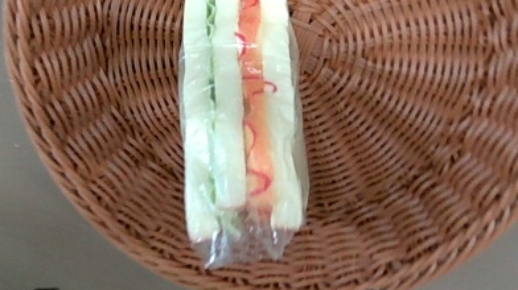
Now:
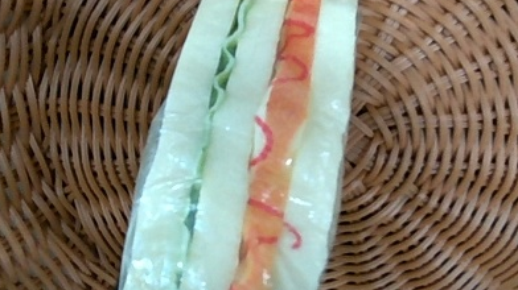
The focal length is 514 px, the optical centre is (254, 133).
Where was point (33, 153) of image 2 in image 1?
[116, 117]
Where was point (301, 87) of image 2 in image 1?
[255, 8]
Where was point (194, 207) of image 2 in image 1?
[212, 85]
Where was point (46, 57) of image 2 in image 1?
[107, 52]
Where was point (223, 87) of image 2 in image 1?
[213, 23]
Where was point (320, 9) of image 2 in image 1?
out of view
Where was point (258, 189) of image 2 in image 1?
[245, 66]
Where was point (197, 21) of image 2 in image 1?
out of view
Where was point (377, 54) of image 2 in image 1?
out of view
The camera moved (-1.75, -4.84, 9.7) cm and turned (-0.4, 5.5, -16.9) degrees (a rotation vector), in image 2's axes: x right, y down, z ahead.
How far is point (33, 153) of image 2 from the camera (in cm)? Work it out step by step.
Match in image 1: (116, 117)
Lens distortion: small
Without the rotation = (116, 117) rotated by (0.4, -5.5, 16.9) degrees = (74, 65)
Parallax in y = 65 - 153 = -88 px
Pixels from centre = 65 - 133 = -68 px
Depth = (focal length * move down - pixels from centre * move ahead) / parallax = (514 * (-4.84) - (-68) * 9.7) / (-88) = (-2487.76 - (-659.6)) / (-88) = -1828.16 / (-88) = 20.8 cm
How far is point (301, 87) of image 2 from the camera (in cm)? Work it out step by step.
Match in image 1: (255, 8)
Lens distortion: small
Without the rotation = (255, 8) rotated by (0.4, -5.5, 16.9) degrees = (243, 3)
Parallax in y = 3 - 87 = -84 px
Pixels from centre = 3 - 133 = -130 px
Depth = (focal length * move down - pixels from centre * move ahead) / parallax = (514 * (-4.84) - (-130) * 9.7) / (-84) = (-2487.76 - (-1261)) / (-84) = -1226.76 / (-84) = 14.6 cm
